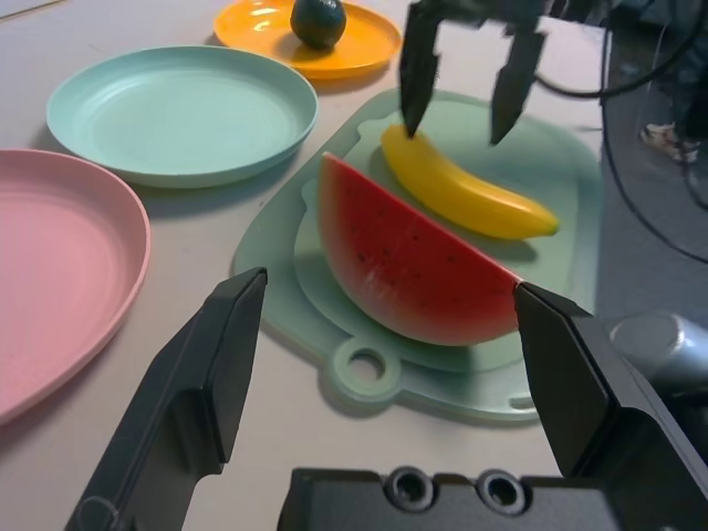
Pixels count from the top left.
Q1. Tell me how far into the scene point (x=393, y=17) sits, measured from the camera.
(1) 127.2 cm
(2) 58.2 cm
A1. 2

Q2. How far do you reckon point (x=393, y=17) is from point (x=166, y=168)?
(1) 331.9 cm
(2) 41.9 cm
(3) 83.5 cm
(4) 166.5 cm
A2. 2

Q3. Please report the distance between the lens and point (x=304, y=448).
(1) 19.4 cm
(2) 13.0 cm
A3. 1

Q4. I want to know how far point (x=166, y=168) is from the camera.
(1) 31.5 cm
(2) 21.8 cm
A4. 1

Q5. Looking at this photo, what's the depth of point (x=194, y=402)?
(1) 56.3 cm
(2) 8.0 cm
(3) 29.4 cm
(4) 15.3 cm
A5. 2

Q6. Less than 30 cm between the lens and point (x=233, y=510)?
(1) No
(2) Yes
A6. 2

